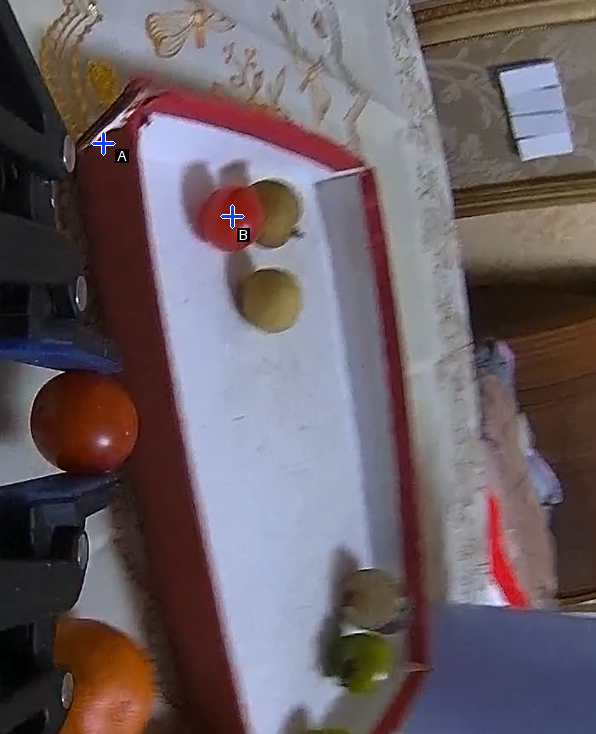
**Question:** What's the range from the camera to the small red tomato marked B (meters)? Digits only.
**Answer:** 0.241

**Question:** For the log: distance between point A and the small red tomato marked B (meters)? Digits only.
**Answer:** 0.071

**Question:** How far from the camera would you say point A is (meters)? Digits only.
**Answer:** 0.178

